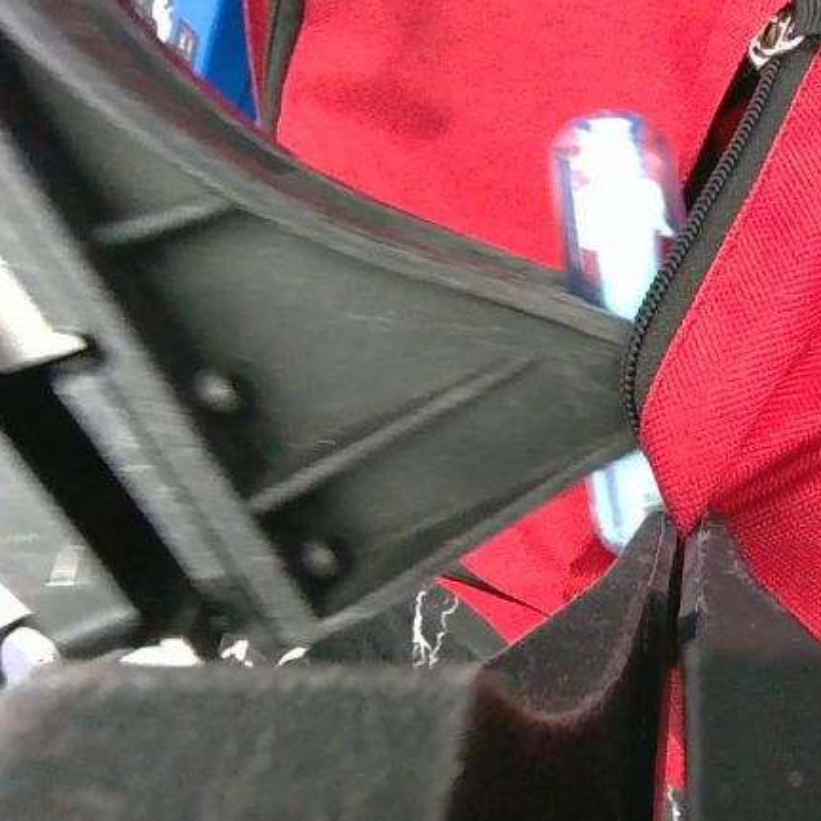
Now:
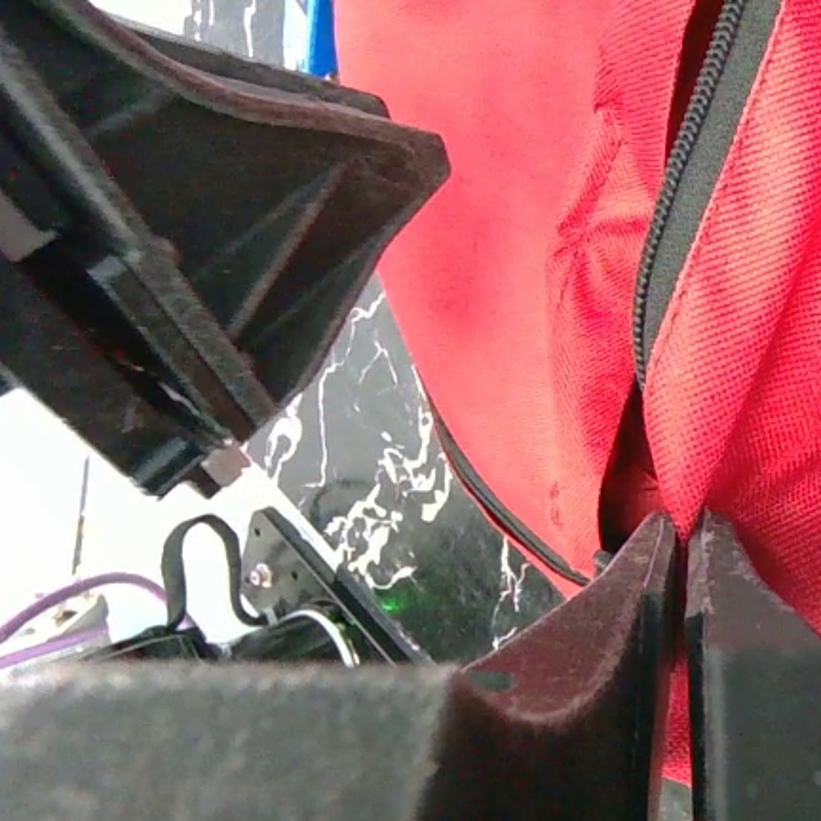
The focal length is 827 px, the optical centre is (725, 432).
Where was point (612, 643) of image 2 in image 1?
on the gripper
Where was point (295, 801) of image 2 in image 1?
on the gripper
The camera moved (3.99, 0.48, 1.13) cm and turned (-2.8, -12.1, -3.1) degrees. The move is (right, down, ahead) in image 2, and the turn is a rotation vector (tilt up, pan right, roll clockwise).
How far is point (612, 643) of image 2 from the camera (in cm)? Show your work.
Match in image 1: it moves with the camera, so can't triangulate
Depth by eye ≈ 8.5 cm
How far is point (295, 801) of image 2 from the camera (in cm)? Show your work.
Match in image 1: it moves with the camera, so can't triangulate
Depth by eye ≈ 3.0 cm
